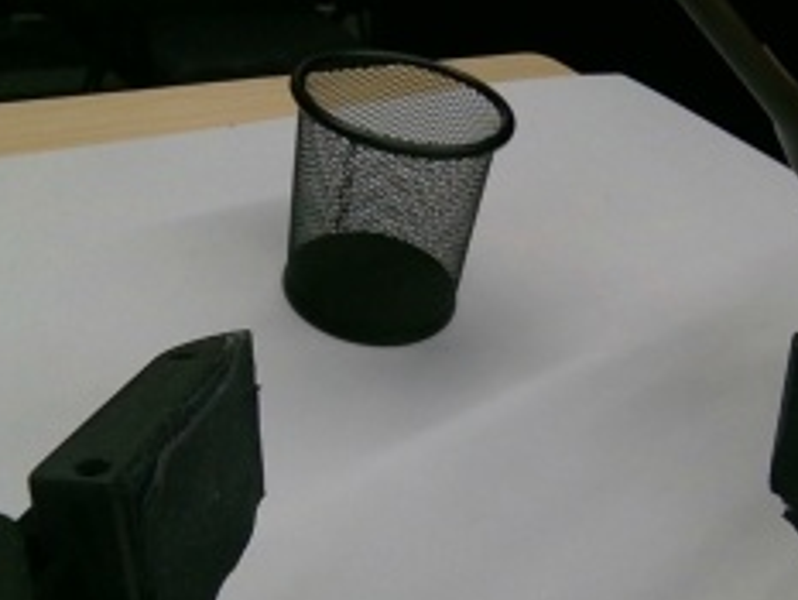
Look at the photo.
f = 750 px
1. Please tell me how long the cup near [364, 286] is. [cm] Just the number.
12.7
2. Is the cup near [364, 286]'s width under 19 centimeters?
yep
